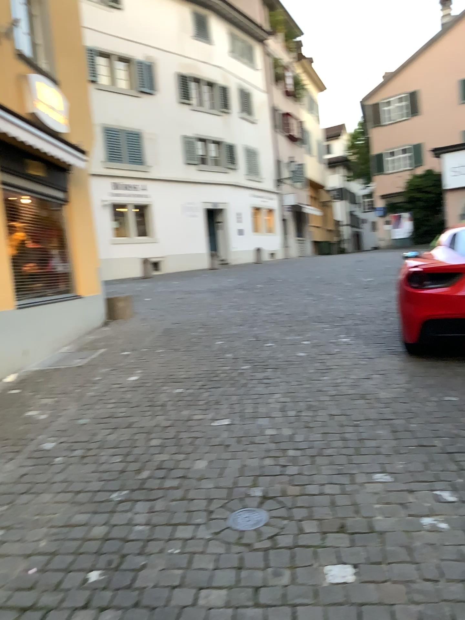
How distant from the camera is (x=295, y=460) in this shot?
9.88ft

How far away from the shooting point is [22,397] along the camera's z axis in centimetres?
474

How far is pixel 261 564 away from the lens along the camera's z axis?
2094 mm

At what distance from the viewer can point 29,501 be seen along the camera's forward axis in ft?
9.26

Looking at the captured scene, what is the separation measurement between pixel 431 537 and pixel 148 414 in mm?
2374

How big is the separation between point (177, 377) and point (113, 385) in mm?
593

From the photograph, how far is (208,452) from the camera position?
3.22 metres

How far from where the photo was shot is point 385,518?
2.33 metres

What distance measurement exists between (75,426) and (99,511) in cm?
136

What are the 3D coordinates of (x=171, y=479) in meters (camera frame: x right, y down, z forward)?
(-0.33, 0.99, 2.91)

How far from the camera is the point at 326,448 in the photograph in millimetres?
3127

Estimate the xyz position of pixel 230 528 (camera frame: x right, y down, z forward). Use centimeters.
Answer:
(-1, 103, 238)

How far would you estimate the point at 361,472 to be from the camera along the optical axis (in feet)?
9.12

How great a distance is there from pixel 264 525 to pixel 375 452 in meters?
0.94

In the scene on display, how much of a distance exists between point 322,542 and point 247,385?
238 centimetres

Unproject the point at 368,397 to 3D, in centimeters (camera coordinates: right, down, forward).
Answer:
(104, 71, 394)

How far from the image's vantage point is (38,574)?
85.0 inches
